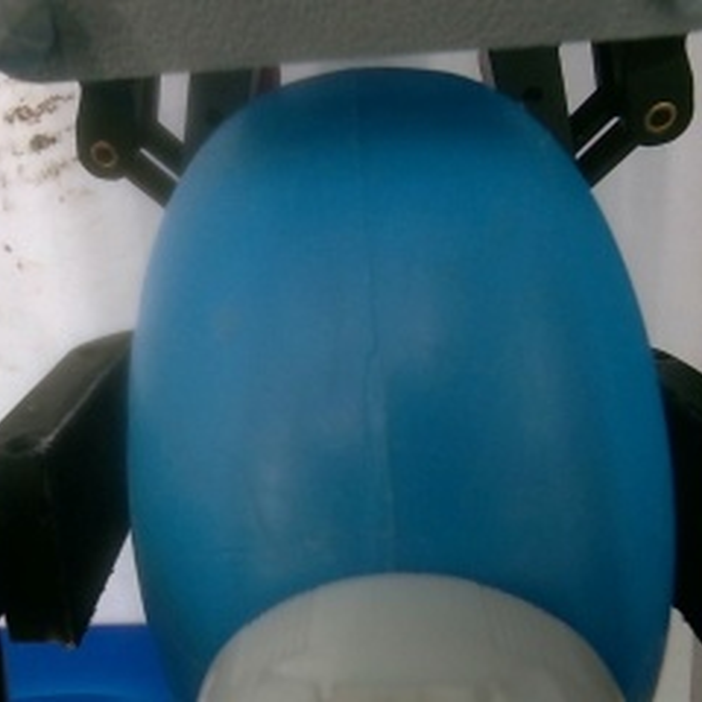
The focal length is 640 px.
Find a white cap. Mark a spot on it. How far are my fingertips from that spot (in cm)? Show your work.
Where the fingertips would meet: at (355, 393), depth ≈ 11.4 cm
White cap: at (381, 636), depth ≈ 5.3 cm
Forward = object depth - fingertip depth = 5.3 - 11.4 = -6.1 cm
Right of the fingertips ≈ -0.3 cm
Down from the fingertips ≈ 1.6 cm
Straight-line distance = √(forward² + right² + down²) = √((-6.1)² + (-0.3)² + 1.6²) = 6.3 cm
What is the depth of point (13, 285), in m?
0.26
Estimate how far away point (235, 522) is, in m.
0.06
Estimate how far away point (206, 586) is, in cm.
6.3
